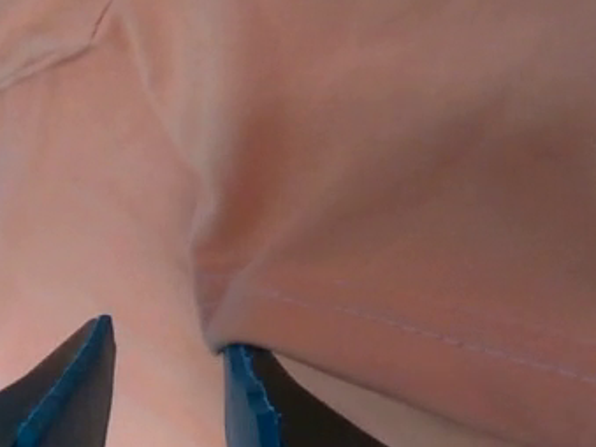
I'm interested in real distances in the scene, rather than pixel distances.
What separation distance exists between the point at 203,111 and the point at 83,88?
41 mm

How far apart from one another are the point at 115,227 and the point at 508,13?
11.3 centimetres

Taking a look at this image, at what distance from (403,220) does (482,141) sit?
22mm

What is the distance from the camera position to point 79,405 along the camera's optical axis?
10.5 centimetres

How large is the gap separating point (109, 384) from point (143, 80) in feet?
0.229

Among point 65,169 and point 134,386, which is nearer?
point 65,169

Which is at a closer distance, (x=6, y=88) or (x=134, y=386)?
(x=6, y=88)

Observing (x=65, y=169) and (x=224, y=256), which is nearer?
(x=224, y=256)

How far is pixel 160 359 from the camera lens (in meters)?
0.196

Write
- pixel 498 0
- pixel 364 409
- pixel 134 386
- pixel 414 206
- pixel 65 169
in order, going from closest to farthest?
pixel 498 0, pixel 414 206, pixel 364 409, pixel 65 169, pixel 134 386

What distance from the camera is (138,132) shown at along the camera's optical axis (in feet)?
0.545

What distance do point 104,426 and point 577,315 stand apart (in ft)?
0.300

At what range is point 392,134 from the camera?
0.434 feet

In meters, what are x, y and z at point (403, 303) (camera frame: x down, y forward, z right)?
(0.016, 0.141, 0.021)

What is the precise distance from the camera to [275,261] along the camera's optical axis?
145mm

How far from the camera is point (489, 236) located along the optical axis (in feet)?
0.426

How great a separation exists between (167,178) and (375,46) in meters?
0.063

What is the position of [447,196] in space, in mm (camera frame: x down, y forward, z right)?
(-5, 131, 27)

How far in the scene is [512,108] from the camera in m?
0.120

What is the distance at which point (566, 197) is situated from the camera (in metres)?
0.121

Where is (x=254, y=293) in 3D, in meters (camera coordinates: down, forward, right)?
(0.015, 0.147, -0.010)

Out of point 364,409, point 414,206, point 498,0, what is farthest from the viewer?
point 364,409

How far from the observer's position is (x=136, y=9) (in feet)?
0.500
